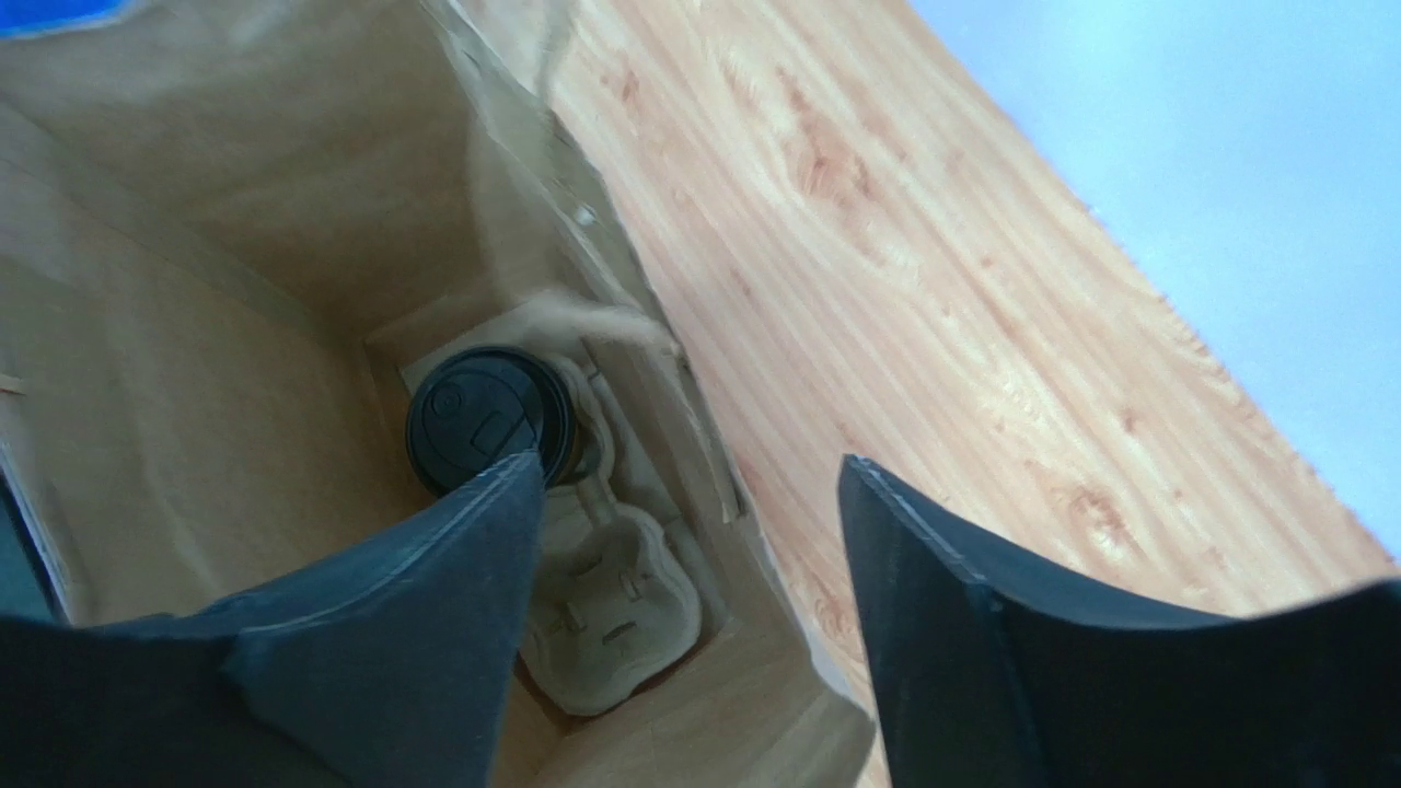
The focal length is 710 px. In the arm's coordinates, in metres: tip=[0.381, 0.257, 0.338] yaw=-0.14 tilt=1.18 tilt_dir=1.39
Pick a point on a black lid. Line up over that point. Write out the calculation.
Black lid: at (488, 412)
Where the gripper would land: (656, 561)
Offset right in the picture ≈ -0.088 m
Offset up in the picture ≈ 0.069 m
Picture right, in the arm's axes = (cos(yaw), sin(yaw)) = (cos(-0.14), sin(-0.14)) = (0.990, -0.140)
Picture up, in the arm's axes = (-sin(yaw), cos(yaw)) = (0.140, 0.990)
Move = offset right × picture right + offset up × picture up = -0.088 × (0.990, -0.140) + 0.069 × (0.140, 0.990) = (-0.077, 0.081) m
Target = tip + move = (0.381, 0.257) + (-0.077, 0.081) = (0.304, 0.338) m
Length of the move = √((-0.077)² + 0.081²) = 0.112 m
Lined up before moving (within 0.02 m)? 0.112 ≥ 0.02, so no
